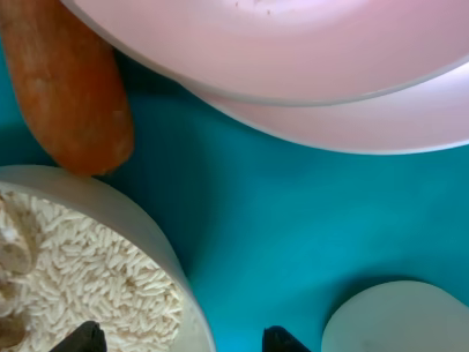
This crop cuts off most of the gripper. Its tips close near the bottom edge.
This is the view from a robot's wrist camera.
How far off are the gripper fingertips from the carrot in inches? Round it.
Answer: 3 inches
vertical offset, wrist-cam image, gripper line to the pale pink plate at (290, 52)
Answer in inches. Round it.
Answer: 3 inches up
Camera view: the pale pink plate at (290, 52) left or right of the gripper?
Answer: Right
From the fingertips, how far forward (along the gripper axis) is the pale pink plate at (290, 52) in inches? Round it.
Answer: 1 inch
